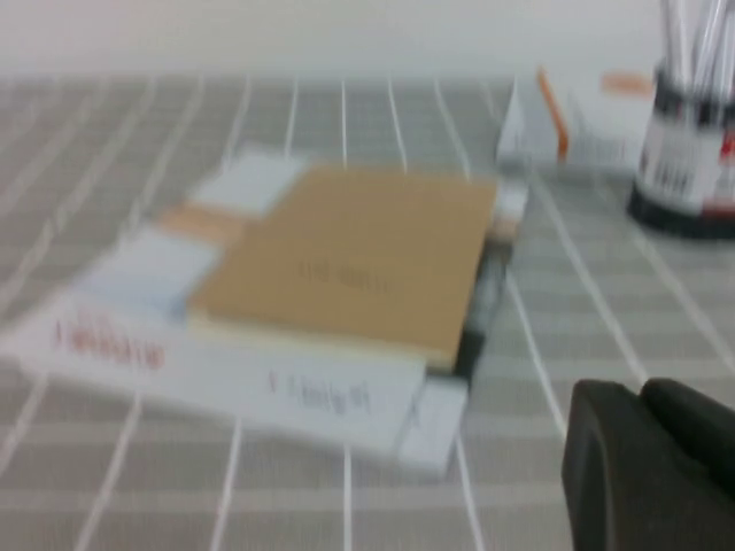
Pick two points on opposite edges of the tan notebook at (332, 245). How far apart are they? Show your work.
True size ≈ 14.6 cm
Endpoints: (247, 227), (475, 276)
Size in the image = √((475 − 247)² + (276 − 227)²) = 233 px
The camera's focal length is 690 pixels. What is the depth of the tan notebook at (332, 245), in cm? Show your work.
Depth = focal length × true size / size in the image = 690 × 14.6 / 233 = 43.2 cm
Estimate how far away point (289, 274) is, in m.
0.391
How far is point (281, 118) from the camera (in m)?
0.641
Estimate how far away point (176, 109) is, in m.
0.664
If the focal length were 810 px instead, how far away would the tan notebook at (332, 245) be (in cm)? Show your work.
Depth = focal length × true size / size in the image = 810 × 14.6 / 233 = 50.8 cm
